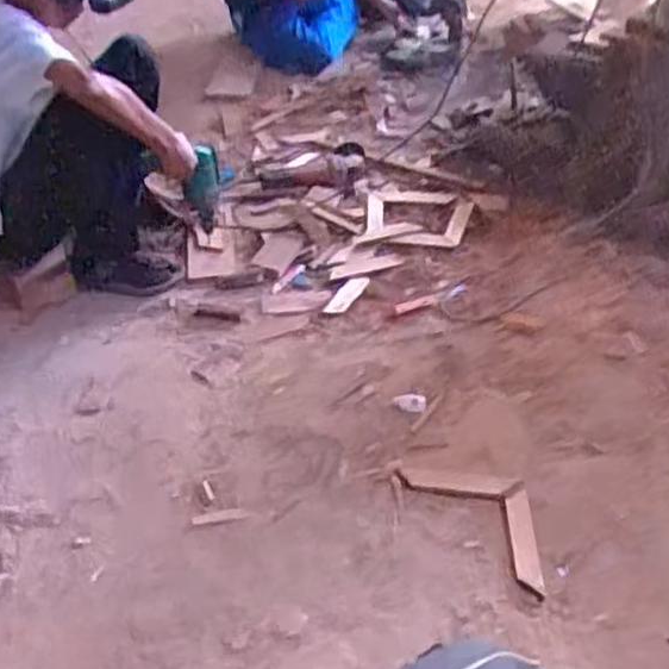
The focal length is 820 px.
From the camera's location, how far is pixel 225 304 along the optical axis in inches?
69.00

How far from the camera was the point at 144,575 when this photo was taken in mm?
1245

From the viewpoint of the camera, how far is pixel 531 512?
1.33 metres

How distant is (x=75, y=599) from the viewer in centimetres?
121.3

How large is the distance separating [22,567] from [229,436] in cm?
41.3

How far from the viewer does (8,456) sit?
4.694 ft

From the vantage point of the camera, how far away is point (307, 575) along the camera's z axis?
49.22 inches

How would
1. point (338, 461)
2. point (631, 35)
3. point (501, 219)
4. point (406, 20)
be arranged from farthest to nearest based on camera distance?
point (406, 20) > point (501, 219) > point (631, 35) > point (338, 461)

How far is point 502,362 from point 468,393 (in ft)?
0.34

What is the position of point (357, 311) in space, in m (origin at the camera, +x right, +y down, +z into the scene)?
(0.047, -0.048, 1.703)

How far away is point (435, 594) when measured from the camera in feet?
3.96

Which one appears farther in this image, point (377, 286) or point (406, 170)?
point (406, 170)

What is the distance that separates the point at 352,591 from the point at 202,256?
0.93m

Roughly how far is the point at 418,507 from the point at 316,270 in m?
0.66

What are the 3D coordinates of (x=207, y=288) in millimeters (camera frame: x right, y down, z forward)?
(-279, -101, 1801)

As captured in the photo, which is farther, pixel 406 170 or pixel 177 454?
pixel 406 170

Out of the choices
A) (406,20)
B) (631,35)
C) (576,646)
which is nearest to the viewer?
(576,646)

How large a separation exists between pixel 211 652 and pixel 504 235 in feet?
3.71

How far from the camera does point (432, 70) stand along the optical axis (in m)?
2.43

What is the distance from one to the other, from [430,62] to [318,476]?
1498 millimetres

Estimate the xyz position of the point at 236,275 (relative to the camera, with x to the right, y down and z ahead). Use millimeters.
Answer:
(-220, -132, 1839)

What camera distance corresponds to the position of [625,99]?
1756mm
